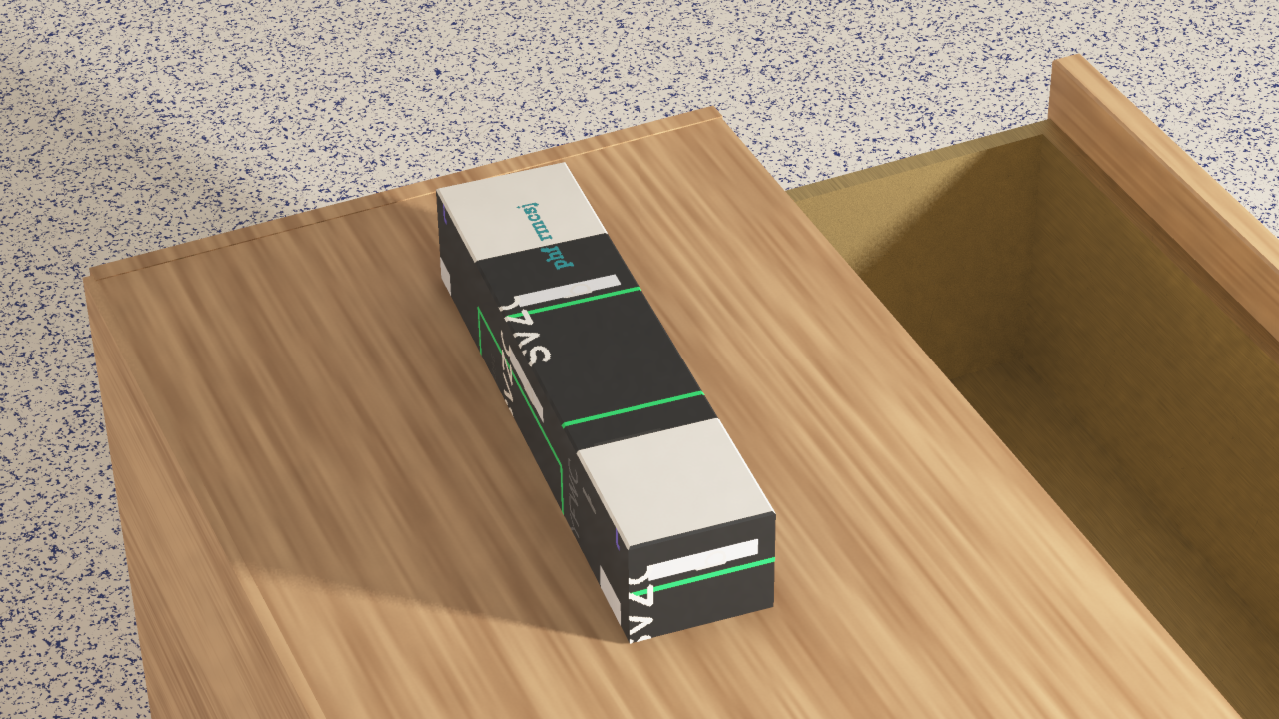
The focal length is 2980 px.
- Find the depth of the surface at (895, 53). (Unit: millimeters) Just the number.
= 1680
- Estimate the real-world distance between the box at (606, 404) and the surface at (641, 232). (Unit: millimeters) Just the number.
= 147
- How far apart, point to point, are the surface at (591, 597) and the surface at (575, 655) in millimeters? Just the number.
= 25
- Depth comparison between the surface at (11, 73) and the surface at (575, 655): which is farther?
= surface at (11, 73)
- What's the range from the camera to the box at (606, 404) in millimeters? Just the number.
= 892
